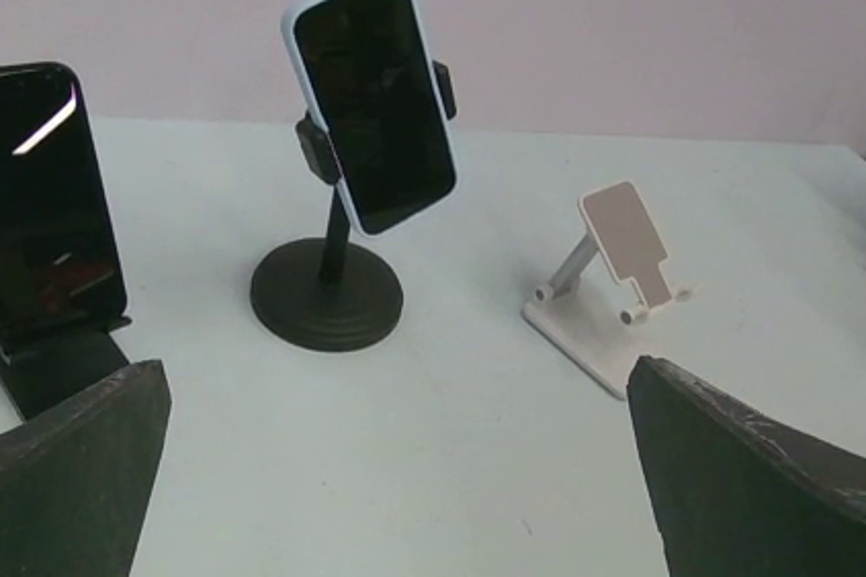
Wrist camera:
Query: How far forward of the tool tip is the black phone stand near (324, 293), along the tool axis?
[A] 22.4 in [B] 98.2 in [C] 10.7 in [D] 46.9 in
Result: [C] 10.7 in
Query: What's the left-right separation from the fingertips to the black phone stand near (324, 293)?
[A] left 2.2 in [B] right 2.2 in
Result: [A] left 2.2 in
